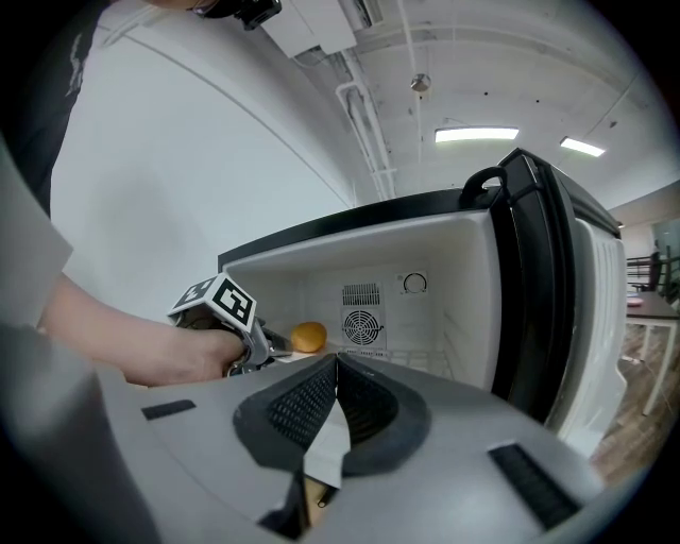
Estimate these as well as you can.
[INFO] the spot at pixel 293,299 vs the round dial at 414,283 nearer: The round dial at 414,283.
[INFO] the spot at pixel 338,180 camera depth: 168 centimetres.
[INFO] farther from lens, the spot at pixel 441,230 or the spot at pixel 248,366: The spot at pixel 248,366.
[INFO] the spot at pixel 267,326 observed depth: 31 centimetres.
